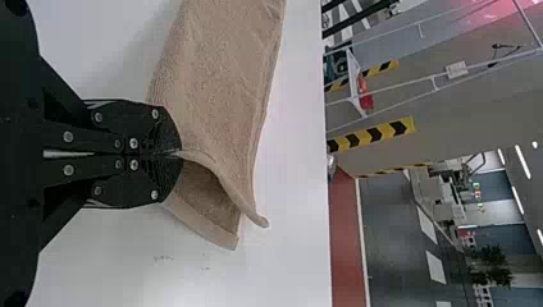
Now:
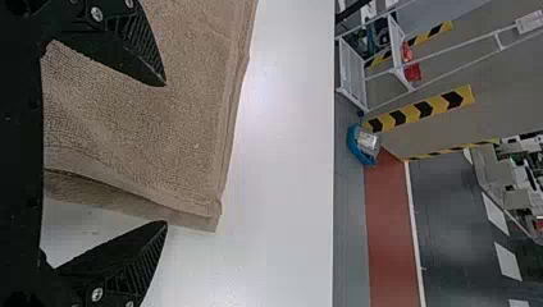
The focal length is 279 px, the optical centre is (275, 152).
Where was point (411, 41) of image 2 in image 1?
[365, 72]
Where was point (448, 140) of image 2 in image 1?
[393, 161]
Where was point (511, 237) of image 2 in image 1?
[438, 245]
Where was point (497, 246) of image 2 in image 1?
[428, 254]
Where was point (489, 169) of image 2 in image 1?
[423, 185]
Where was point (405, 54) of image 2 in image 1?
[360, 85]
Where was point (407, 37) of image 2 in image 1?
[362, 69]
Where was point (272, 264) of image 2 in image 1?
[299, 282]
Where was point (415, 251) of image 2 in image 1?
[363, 261]
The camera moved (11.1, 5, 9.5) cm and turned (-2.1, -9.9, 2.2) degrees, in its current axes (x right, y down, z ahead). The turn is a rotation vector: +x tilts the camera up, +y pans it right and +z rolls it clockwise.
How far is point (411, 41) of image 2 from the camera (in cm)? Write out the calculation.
In image 1: (365, 72)
Lens distortion: small
Corrected for the turn = (365, 72) rotated by (2.1, 9.9, -2.2) degrees = (420, 50)
Parallax in x = 420 - 411 = 9 px, too small to triangulate
Estimated depth: about 226.6 cm
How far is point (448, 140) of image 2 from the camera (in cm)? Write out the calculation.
In image 1: (393, 161)
Lens distortion: small
Corrected for the turn = (393, 161) rotated by (2.1, 9.9, -2.2) degrees = (455, 145)
Parallax in x = 455 - 448 = 7 px, too small to triangulate
Estimated depth: about 232.5 cm
